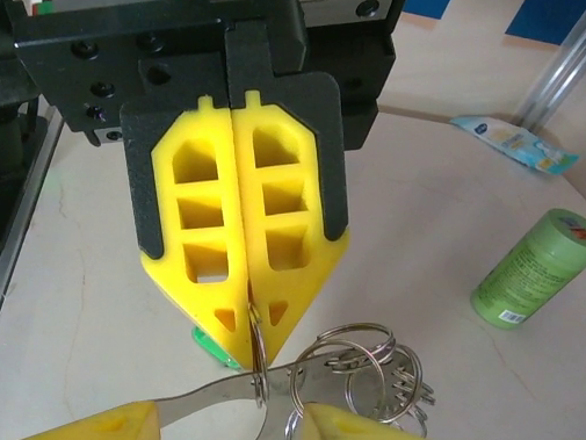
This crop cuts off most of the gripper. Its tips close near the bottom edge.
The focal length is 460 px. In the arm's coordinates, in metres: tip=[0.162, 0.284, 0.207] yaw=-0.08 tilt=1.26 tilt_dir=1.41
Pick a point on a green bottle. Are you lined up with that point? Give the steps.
Green bottle: pixel (559, 246)
Where the gripper would land if it went straight down: below the image
Error right in the image: about 0.282 m
Error up in the image: about 0.213 m
Image right, in the arm's axes = (cos(yaw), sin(yaw)) = (cos(-0.08), sin(-0.08)) = (0.997, -0.080)
Image up, in the arm's axes = (-sin(yaw), cos(yaw)) = (0.080, 0.997)
Move = error right * image right + error up * image up = 0.282 * (0.997, -0.080) + 0.213 * (0.080, 0.997) = (0.298, 0.190) m
Target = tip + move = (0.162, 0.284) + (0.298, 0.190) = (0.460, 0.474) m
Length of the move = sqrt(0.298^2 + 0.190^2) = 0.353 m
Lined up (within 0.02 m)? 0.353 >= 0.02, so no
